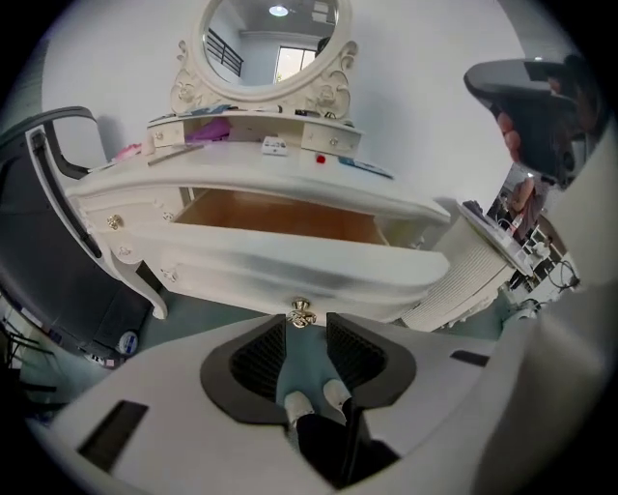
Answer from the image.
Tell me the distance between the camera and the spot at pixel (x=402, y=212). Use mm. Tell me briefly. 187 millimeters, roughly.
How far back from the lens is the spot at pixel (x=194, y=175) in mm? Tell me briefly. I'd estimate 150 millimeters.
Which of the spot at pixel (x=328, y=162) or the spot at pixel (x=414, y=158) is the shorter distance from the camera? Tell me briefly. Pretty sure it's the spot at pixel (x=328, y=162).
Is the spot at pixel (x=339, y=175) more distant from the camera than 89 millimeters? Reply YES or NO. YES
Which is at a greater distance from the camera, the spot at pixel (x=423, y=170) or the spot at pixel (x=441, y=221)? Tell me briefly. Probably the spot at pixel (x=423, y=170).
